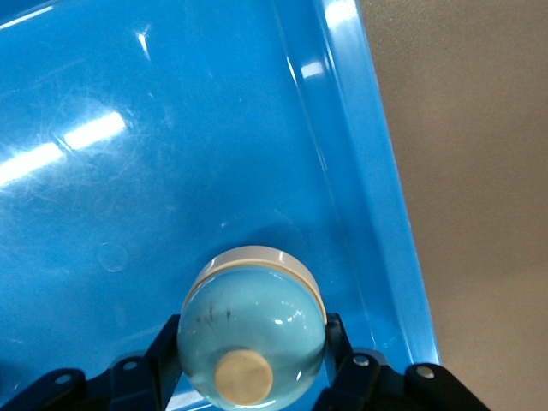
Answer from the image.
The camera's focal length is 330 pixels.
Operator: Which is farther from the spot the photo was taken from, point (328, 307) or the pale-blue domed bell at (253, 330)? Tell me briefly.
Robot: Depth comparison of point (328, 307) and the pale-blue domed bell at (253, 330): the farther is point (328, 307).
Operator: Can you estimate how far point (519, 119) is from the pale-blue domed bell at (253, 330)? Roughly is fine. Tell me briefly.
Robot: The distance of the pale-blue domed bell at (253, 330) from point (519, 119) is about 0.15 m.
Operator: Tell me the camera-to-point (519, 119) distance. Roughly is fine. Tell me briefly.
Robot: Seen from the camera, point (519, 119) lies at a depth of 0.15 m.
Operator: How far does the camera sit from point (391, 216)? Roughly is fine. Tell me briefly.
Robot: Relative to the camera, point (391, 216) sits at a depth of 0.13 m.
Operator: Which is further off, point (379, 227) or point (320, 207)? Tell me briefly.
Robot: Seen from the camera, of point (379, 227) and point (320, 207) the further one is point (320, 207).
